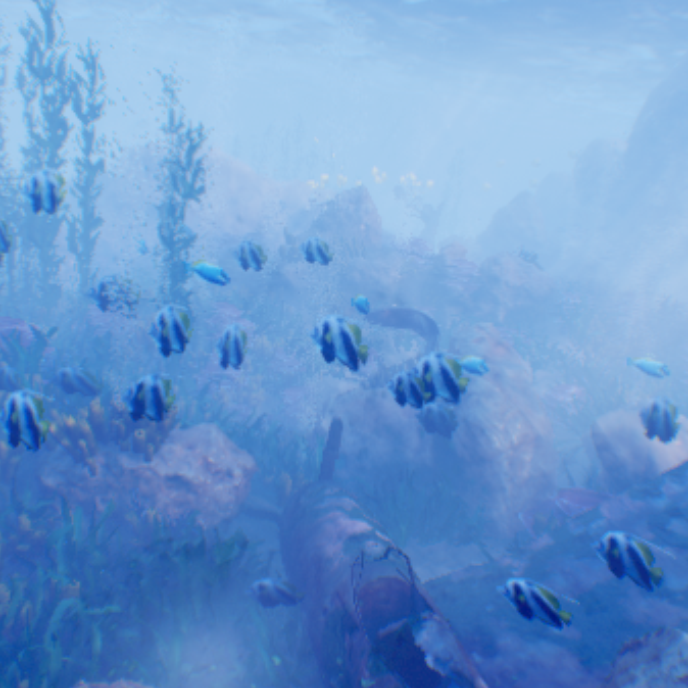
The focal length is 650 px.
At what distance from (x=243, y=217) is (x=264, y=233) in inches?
64.0

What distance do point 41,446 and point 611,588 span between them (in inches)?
340

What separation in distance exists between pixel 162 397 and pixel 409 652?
11.1ft

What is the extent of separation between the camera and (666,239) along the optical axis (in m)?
29.8

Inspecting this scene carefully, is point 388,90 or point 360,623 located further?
point 388,90

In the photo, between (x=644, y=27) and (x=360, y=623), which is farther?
(x=644, y=27)

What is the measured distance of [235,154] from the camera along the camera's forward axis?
1851 inches

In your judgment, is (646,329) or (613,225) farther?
(613,225)

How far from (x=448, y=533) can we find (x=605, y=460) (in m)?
3.09

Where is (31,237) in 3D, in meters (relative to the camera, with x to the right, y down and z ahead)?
(-7.74, -2.69, 16.00)

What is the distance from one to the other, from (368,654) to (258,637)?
235 centimetres

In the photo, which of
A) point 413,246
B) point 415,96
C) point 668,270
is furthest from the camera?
point 415,96

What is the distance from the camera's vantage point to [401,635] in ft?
18.7

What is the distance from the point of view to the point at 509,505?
11.6 m

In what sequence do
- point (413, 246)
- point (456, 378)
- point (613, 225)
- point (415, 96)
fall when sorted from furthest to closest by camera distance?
1. point (415, 96)
2. point (613, 225)
3. point (413, 246)
4. point (456, 378)

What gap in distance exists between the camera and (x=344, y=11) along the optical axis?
3087cm

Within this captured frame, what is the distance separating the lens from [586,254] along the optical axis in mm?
31588

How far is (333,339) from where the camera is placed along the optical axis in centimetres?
721

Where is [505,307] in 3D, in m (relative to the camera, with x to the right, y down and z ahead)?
(5.16, -1.26, 20.88)

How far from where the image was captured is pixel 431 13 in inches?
1145

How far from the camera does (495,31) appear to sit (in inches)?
1229

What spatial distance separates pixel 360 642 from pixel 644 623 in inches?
135

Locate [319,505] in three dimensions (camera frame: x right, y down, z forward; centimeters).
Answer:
(-34, 219, 922)
